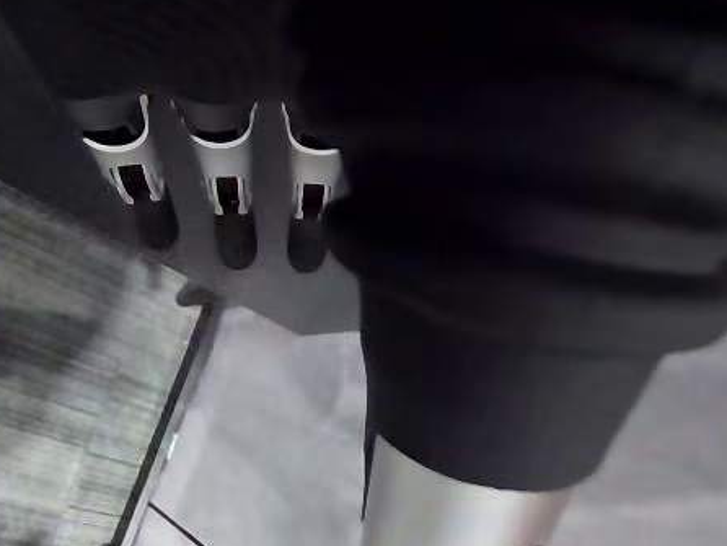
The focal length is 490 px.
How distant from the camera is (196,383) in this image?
1.950 ft

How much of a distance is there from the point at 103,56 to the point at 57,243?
23.16 inches

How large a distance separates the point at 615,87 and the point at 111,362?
649mm

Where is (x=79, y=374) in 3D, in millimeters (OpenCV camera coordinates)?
(-344, 120, 558)

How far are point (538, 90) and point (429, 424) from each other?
0.035 metres

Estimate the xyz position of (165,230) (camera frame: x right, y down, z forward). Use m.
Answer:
(-0.059, -0.012, 0.143)

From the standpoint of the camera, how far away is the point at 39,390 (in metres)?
0.530

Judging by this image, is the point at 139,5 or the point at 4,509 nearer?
the point at 139,5

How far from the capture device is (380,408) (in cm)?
6.1

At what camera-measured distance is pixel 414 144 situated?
0.049 meters

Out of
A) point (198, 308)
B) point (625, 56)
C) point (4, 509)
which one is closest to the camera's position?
point (625, 56)

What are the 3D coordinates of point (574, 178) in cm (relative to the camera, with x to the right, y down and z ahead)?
(1.8, -0.8, 4.4)

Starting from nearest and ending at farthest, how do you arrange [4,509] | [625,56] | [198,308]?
[625,56], [4,509], [198,308]

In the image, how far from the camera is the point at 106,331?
1.915ft

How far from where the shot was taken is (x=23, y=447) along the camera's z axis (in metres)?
0.513

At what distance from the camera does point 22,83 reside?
0.202 meters

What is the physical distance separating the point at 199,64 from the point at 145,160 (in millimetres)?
67

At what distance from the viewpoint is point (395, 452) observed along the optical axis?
0.198 feet

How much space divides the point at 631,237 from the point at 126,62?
0.063 meters

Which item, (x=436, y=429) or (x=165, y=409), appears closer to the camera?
(x=436, y=429)

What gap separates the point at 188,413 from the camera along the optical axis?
1.893 ft

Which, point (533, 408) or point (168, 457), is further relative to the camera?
point (168, 457)

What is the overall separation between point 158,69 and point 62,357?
0.598 meters
